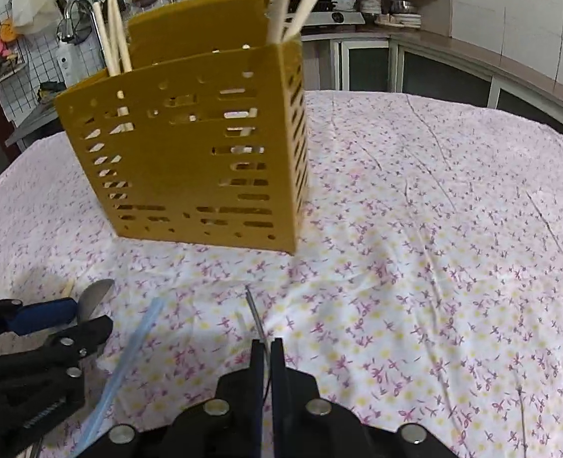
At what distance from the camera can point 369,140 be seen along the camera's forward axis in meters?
0.310

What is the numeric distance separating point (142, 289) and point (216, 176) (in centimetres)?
9.0

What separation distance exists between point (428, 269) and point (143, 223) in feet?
0.670

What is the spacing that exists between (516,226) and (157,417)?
29.4cm

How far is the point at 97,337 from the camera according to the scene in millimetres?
148

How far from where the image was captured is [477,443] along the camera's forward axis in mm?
101

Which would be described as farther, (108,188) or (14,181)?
(14,181)

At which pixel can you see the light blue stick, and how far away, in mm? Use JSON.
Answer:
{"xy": [133, 343], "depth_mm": 159}

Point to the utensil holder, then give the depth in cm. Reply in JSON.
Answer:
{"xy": [189, 153], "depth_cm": 16.6}

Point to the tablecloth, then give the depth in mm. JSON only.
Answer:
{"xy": [463, 263], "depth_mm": 184}

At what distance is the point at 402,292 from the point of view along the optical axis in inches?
6.77

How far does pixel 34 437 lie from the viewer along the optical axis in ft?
0.228

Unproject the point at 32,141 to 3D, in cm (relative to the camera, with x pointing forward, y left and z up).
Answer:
(72.9, 79.5, 31.7)

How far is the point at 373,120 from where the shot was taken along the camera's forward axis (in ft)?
1.141

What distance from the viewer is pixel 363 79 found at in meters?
1.220

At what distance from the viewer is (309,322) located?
0.540ft

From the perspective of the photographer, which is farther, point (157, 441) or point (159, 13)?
point (159, 13)

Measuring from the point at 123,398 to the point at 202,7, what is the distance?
25.3 centimetres

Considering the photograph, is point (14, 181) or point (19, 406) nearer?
point (19, 406)

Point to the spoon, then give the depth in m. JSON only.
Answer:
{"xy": [97, 295], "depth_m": 0.187}

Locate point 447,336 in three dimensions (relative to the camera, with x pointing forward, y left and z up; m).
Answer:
(0.148, -0.095, -0.057)
